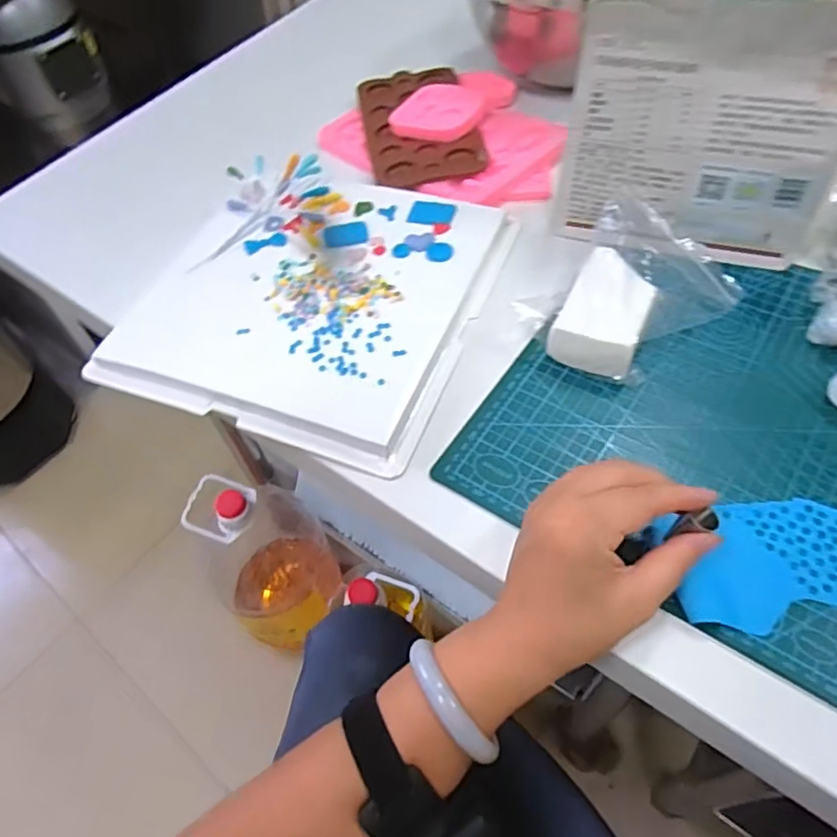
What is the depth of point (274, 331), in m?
0.487
